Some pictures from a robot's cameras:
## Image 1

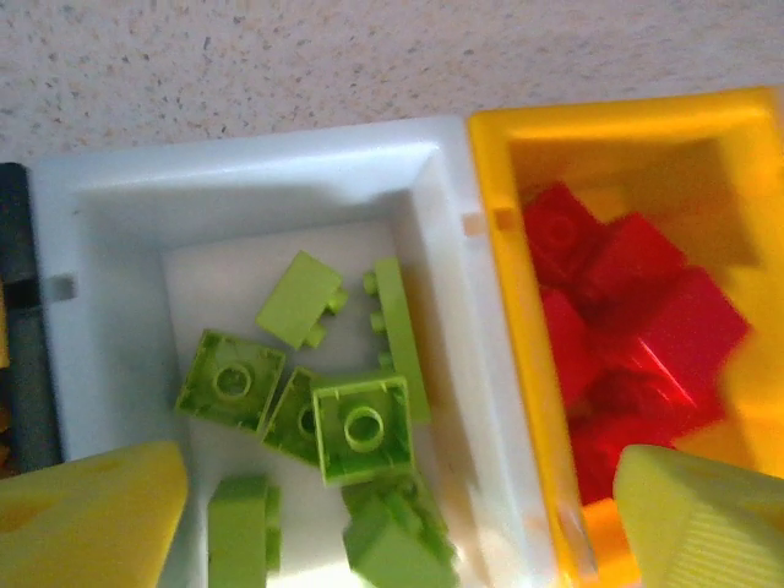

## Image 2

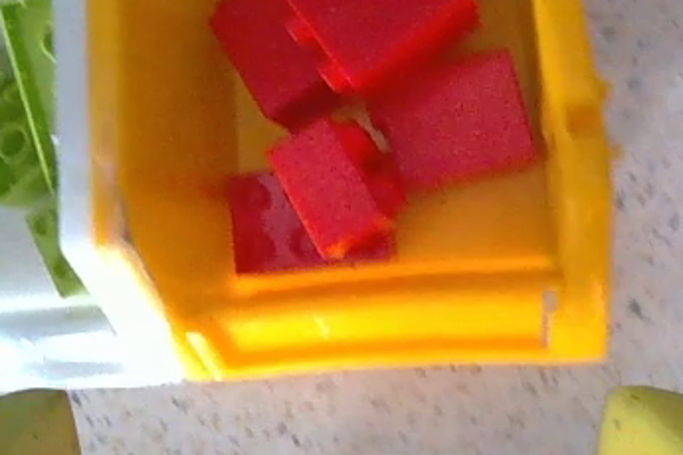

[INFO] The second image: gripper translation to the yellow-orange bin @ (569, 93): 2 inches to the right, 0 inches up, 3 inches forward
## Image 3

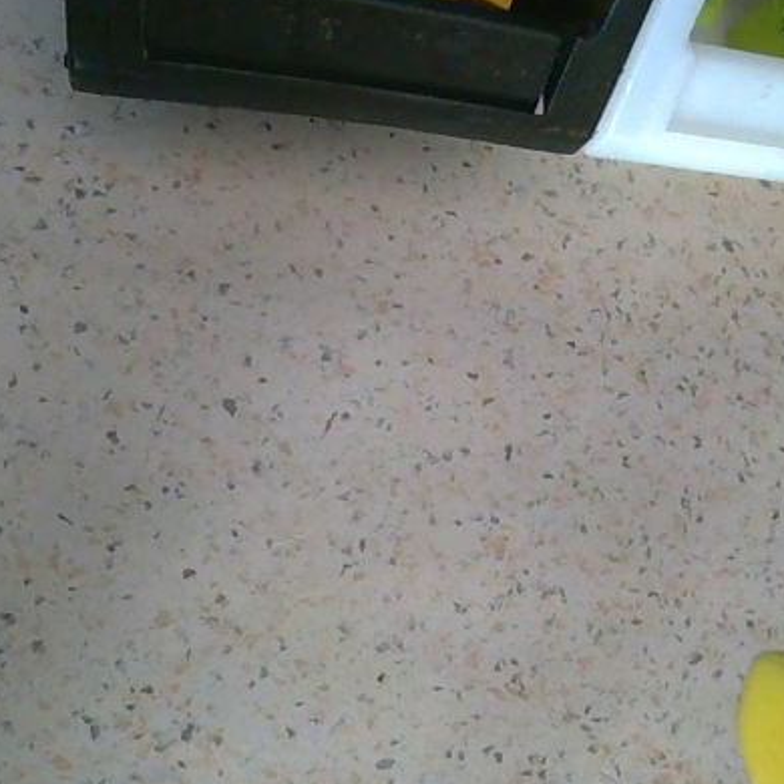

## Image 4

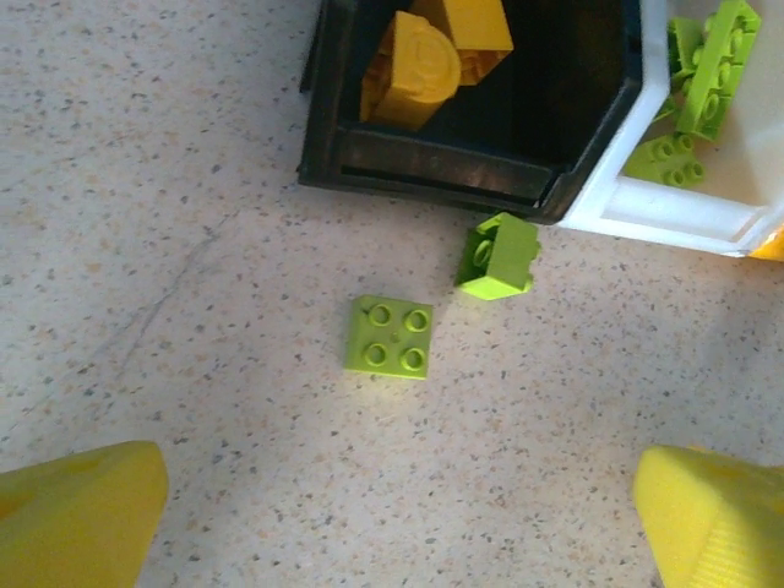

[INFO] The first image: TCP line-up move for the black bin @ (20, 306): 4 inches to the left, 1 inch up
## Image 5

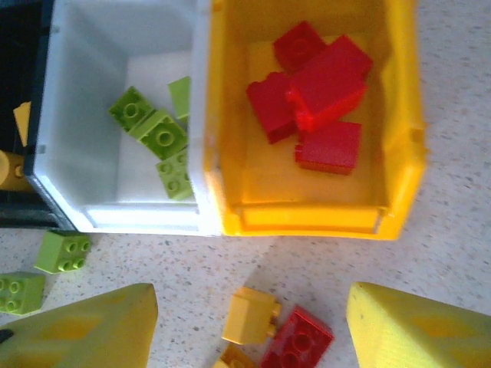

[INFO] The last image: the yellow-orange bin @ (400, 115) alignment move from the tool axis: 3 inches to the right, 1 inch up
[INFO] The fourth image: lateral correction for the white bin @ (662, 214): 5 inches to the right
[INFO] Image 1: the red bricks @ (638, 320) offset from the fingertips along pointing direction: 3 inches
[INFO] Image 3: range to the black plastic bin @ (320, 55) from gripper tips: 5 inches
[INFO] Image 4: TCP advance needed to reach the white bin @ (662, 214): 6 inches
